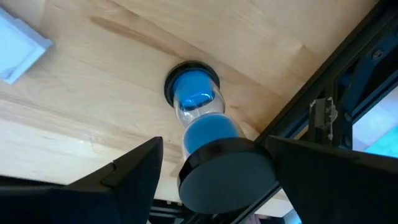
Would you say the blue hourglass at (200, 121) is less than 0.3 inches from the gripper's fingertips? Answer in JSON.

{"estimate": false}

